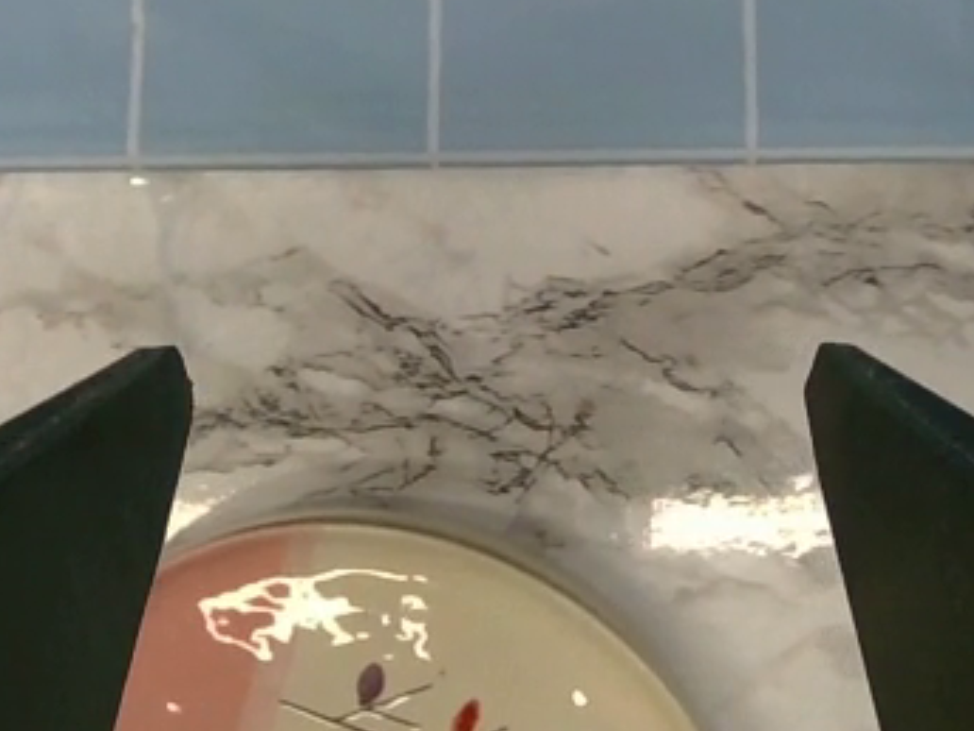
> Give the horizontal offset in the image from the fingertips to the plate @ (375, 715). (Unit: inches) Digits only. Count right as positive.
-1.5
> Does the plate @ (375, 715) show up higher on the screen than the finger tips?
no
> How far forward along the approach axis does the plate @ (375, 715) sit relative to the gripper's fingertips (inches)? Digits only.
0.4
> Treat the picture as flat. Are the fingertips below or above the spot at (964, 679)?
above
